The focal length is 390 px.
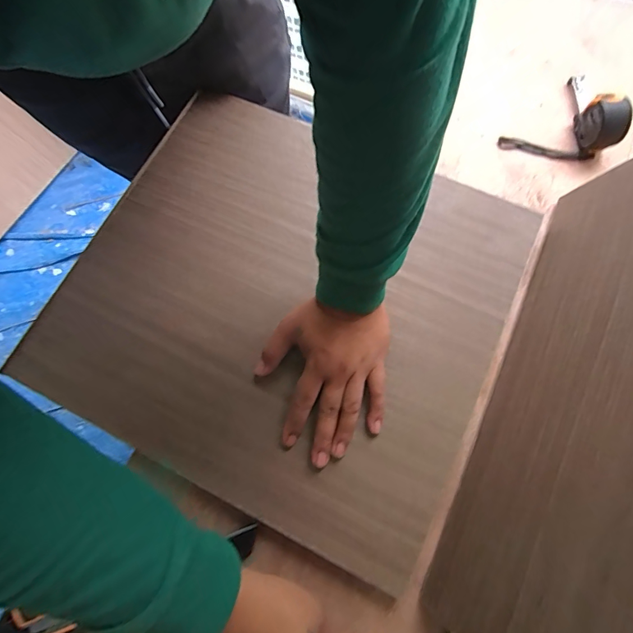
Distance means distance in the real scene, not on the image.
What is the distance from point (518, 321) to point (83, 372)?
0.47 m

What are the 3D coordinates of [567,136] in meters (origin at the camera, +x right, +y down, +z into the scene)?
(0.326, -0.234, 0.497)

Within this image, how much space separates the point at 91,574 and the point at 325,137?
0.996ft

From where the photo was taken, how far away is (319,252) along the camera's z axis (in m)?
0.35

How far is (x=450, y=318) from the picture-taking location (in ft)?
1.37

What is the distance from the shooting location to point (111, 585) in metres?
0.24

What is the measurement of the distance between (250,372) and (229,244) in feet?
0.50

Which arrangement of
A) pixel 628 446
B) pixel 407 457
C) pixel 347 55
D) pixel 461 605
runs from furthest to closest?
pixel 407 457 → pixel 461 605 → pixel 628 446 → pixel 347 55

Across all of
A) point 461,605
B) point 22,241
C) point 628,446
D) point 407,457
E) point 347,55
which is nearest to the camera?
point 347,55

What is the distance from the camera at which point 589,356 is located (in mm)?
318

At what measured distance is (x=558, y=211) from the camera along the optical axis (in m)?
0.46

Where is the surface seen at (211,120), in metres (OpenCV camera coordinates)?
(-0.137, -0.256, 0.503)

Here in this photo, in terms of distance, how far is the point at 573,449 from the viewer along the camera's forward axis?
0.29 m

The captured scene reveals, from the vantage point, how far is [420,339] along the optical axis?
0.41 metres

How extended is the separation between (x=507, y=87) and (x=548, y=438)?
46.8cm

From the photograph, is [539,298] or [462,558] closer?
[462,558]

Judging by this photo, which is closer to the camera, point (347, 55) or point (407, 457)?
point (347, 55)

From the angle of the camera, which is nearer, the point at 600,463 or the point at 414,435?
the point at 600,463

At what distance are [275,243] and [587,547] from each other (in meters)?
0.38

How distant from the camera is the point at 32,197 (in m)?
1.19

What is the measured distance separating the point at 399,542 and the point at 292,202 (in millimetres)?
378

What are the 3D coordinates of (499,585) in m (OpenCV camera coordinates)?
(0.138, 0.202, 0.292)

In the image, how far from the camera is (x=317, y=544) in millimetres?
363
